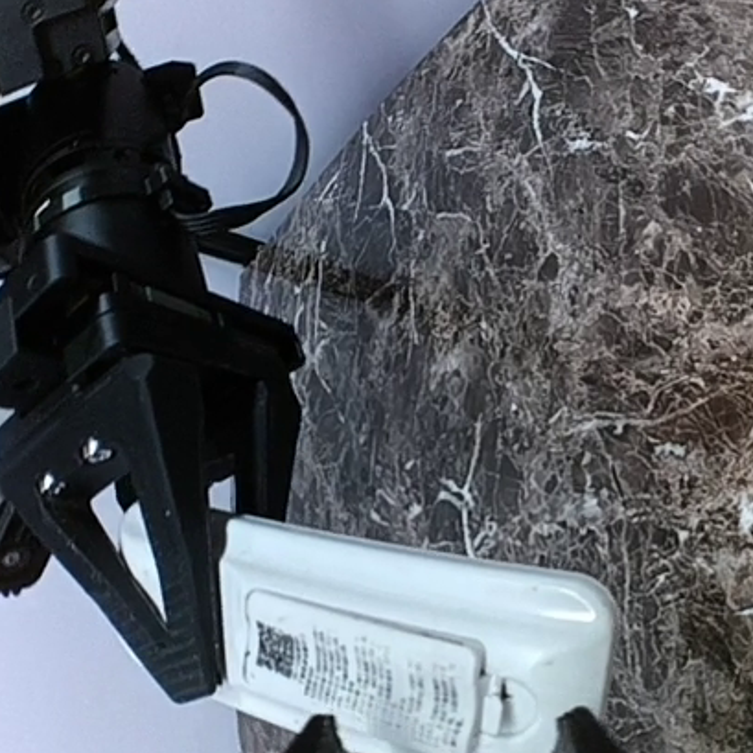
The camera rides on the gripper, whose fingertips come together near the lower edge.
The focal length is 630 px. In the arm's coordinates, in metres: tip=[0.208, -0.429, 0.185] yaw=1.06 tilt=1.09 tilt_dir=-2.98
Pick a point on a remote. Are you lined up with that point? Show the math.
Remote: at (415, 650)
Going straight down, the gripper lands at: (537, 722)
Offset right in the image ≈ -0.016 m
Offset up in the image ≈ 0.015 m
Image right, in the arm's axes = (cos(yaw), sin(yaw)) = (cos(1.06), sin(1.06)) = (0.489, 0.872)
Image up, in the arm's axes = (-sin(yaw), cos(yaw)) = (-0.872, 0.489)
Move = offset right × image right + offset up × image up = -0.016 × (0.489, 0.872) + 0.015 × (-0.872, 0.489) = (-0.021, -0.007) m
New position = tip + move = (0.208, -0.429) + (-0.021, -0.007) = (0.187, -0.436) m
Distance to move = √((-0.021)² + (-0.007)²) = 0.022 m
Lined up (within 0.02 m)? 0.022 ≥ 0.02, so no
